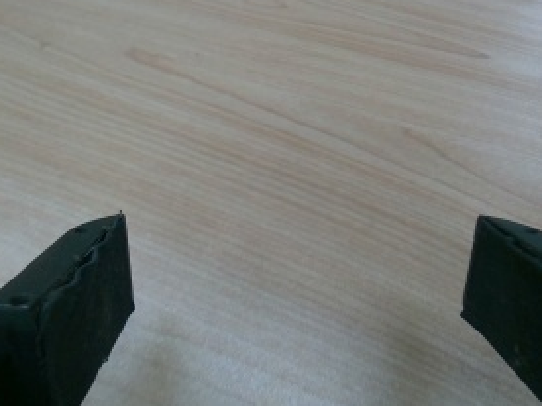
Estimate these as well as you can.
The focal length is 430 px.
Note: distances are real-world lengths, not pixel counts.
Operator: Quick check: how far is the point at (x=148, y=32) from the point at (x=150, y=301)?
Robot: Around 12.3 cm, point to point.
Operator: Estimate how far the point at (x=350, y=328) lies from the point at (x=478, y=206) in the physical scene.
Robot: Just about 6.2 cm.
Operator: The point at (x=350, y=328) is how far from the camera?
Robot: Depth: 11.9 cm.
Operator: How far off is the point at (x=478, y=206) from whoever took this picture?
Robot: Approximately 14.2 cm.
